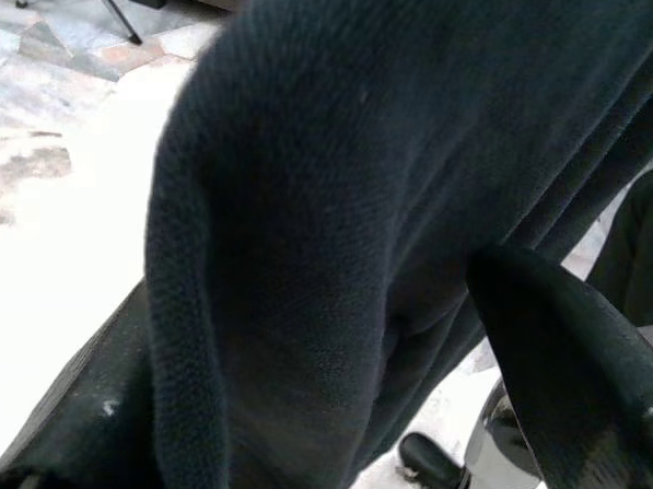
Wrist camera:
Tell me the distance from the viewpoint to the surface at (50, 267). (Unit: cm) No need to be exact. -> 88
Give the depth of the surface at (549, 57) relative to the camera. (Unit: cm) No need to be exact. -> 7
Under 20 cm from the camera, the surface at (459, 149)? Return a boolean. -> True
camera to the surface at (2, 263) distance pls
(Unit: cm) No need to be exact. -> 88
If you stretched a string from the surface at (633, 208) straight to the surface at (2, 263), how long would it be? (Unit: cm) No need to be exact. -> 113
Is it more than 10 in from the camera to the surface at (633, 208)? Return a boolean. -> True
